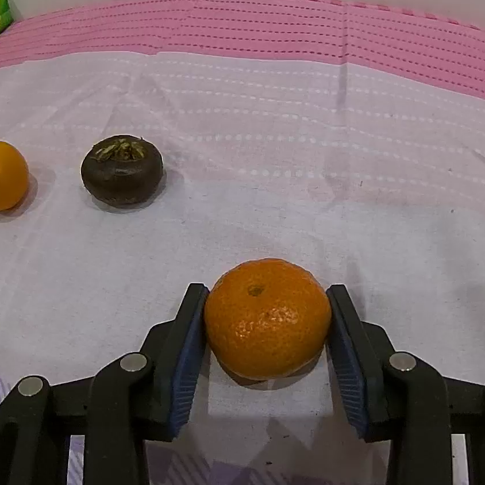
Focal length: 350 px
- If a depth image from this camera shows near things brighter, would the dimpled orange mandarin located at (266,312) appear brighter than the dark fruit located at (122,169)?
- yes
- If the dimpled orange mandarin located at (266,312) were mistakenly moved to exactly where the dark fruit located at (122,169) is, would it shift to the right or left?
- left
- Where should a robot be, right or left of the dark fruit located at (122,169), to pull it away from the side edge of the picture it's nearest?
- right
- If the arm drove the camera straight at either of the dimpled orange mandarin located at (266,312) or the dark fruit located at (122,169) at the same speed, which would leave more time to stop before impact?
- the dark fruit
